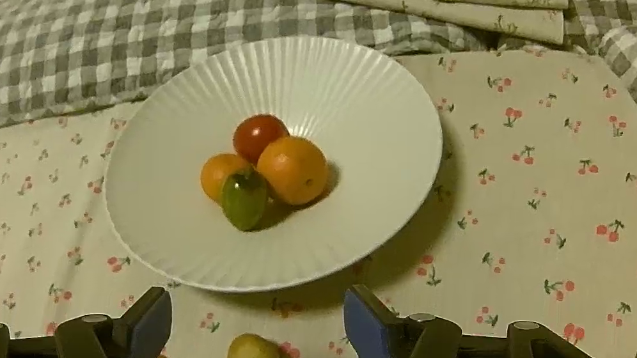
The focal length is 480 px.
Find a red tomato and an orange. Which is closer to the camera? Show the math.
Red tomato: pixel (259, 130), depth ~ 30.4 cm
Orange: pixel (295, 168), depth ~ 27.6 cm
Compare the depths: 27.6 < 30.4
Closer to the camera: orange
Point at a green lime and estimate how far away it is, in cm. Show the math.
Pixel: (245, 194)
Opposite edges: (244, 169), (244, 230)
Size in the image = 230 - 169 = 61 px
True size ~ 3.5 cm
Depth = focal length * true size / size in the image = 480 * 3.5 / 61 = 27.5 cm
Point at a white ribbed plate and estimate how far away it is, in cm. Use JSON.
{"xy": [338, 93], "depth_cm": 33.0}
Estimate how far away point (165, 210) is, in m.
0.298
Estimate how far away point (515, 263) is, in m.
0.237
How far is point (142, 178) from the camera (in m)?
0.312
